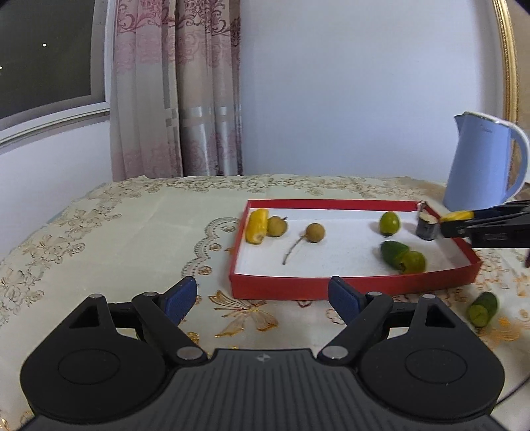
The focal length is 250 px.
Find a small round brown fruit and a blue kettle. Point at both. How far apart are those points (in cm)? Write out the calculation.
Small round brown fruit: at (277, 225), depth ≈ 34.4 cm
Blue kettle: at (470, 189), depth ≈ 38.0 cm
Offset across the image ≈ 41.9 cm
Depth offset = 38.0 - 34.4 = 3.6 cm
Straight-line distance = √(offset across the image² + depth offset²) = √(41.9² + 3.6²) = 42.1 cm
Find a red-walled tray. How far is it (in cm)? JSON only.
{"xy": [348, 250], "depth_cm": 31.9}
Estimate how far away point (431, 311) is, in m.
0.075
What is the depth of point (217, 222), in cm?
40.1
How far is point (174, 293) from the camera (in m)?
0.109
